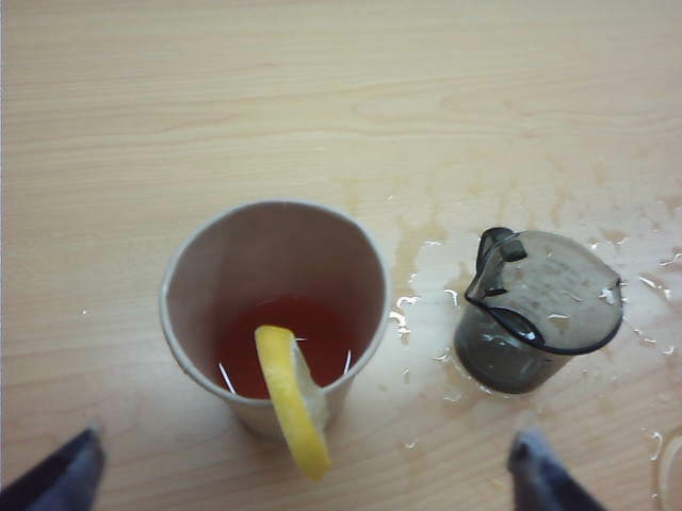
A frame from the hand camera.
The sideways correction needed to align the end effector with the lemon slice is 5 mm left.
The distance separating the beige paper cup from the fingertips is 93 mm.
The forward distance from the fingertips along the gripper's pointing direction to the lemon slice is 23 mm.
